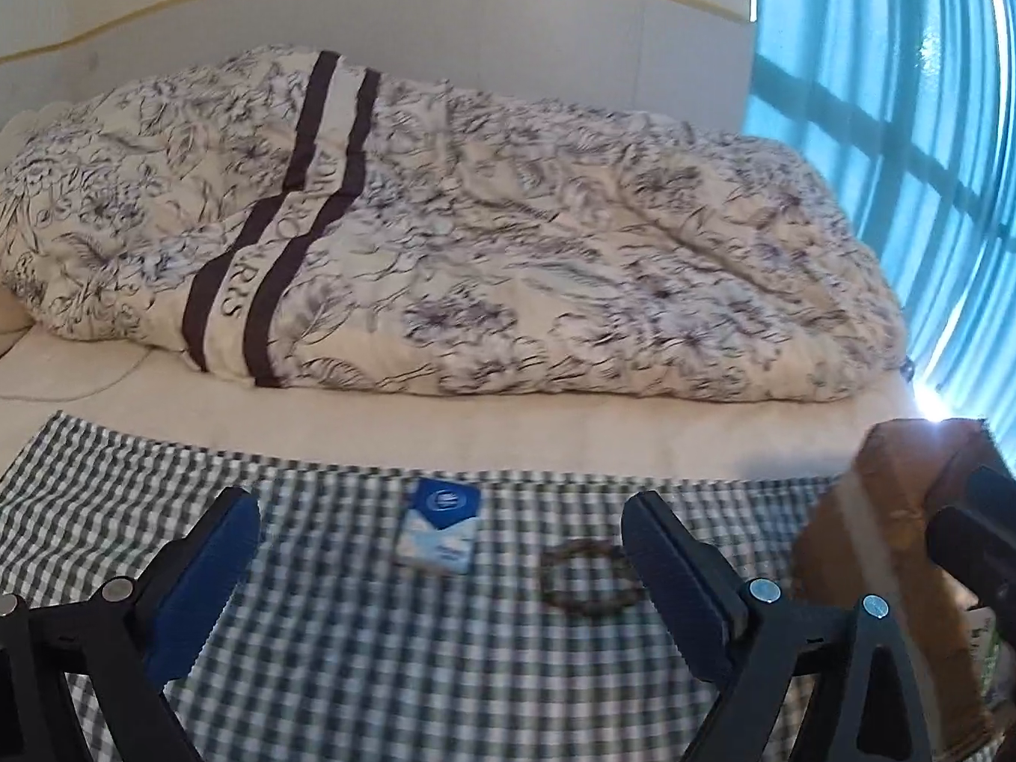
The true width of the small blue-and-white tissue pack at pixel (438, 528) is 5.4 centimetres.
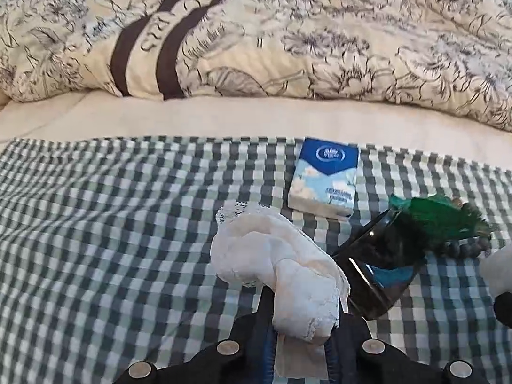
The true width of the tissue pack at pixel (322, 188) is 5.0 centimetres.
